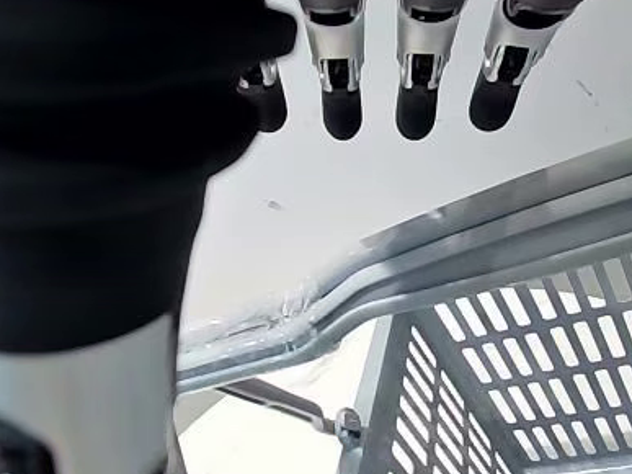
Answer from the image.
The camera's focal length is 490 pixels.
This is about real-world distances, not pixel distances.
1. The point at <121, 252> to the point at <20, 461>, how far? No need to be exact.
approximately 0.04 metres
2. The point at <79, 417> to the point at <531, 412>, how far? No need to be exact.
approximately 0.34 metres
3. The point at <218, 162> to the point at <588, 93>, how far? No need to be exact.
approximately 0.61 metres
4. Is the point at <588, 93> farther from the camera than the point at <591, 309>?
yes
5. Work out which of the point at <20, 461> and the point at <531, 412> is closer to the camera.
the point at <20, 461>
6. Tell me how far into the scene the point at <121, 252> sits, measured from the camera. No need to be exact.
approximately 0.06 metres
